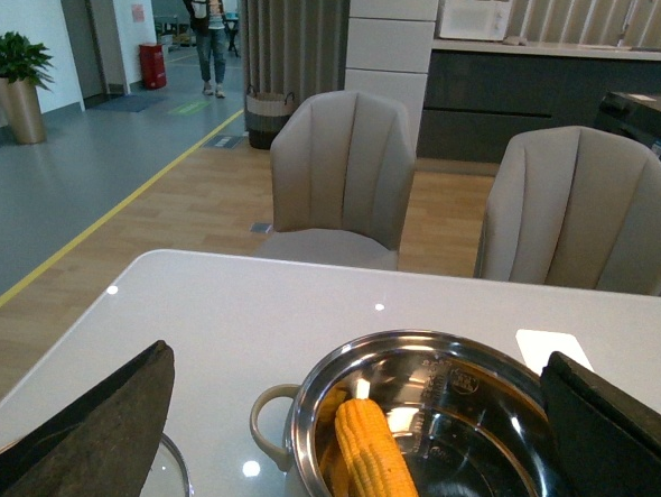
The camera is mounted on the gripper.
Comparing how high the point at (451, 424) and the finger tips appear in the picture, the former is lower.
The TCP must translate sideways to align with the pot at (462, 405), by 133 mm right.
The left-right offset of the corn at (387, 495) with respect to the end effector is 46 mm right.
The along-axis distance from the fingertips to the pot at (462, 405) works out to 228 mm.
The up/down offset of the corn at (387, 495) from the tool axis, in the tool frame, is 252 mm down.
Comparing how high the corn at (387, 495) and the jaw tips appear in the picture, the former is lower.
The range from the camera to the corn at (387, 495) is 340 mm.
